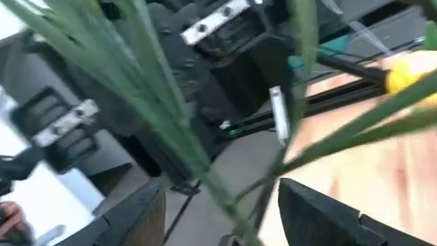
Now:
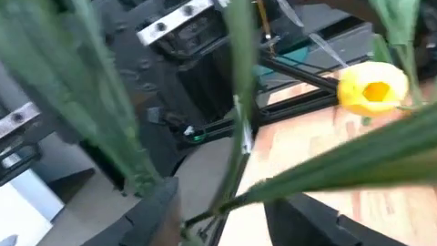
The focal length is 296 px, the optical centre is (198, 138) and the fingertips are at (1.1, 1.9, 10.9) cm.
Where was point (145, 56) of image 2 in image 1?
[188, 56]
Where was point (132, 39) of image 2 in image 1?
[177, 40]
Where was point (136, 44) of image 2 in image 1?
[180, 44]
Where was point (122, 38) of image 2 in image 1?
[168, 40]
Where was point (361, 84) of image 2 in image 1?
[413, 74]
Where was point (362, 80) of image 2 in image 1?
[413, 70]
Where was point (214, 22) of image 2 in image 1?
[251, 21]
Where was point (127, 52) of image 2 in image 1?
[171, 52]
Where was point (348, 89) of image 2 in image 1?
[397, 79]
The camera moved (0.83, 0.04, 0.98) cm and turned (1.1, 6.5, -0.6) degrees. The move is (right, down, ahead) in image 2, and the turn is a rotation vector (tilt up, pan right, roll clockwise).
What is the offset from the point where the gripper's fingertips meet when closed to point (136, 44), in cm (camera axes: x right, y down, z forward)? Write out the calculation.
Same point in image 1: (180, 44)
Lens distortion: small, but the point shifts too little to triangulate reliably
Estimated depth ≈ 16.8 cm
Right of the camera = (x - centre x) × depth / focal length = (136 - 198) × 16.8 / 296 = -3.5 cm
Down from the camera = (y - centre y) × depth / focal length = (44 - 138) × 16.8 / 296 = -5.3 cm
Offset = (right, down, depth) - fingertips = (-3.5, -5.3, 16.8) - (1.1, 1.9, 10.9) = (-4.6, -7.2, 5.9) cm
Would the fingertips close on that exact spot? no
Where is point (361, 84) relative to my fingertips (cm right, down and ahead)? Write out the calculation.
Same point in image 1: (413, 74)
Lens distortion: small
Corrected for the turn = (413, 74) rotated by (-1.1, -6.5, 0.6) degrees = (365, 86)
Disparity in x = 365 - 361 = 4 px, too small to triangulate
Estimated depth ≈ 15.9 cm
Right of the camera = (x - centre x) × depth / focal length = (361 - 198) × 15.9 / 296 = 8.8 cm
Down from the camera = (y - centre y) × depth / focal length = (84 - 138) × 15.9 / 296 = -2.9 cm
Offset = (right, down, depth) - fingertips = (8.8, -2.9, 15.9) - (1.1, 1.9, 10.9) = (7.7, -4.8, 5.0) cm
Would the fingertips close on that exact spot? no
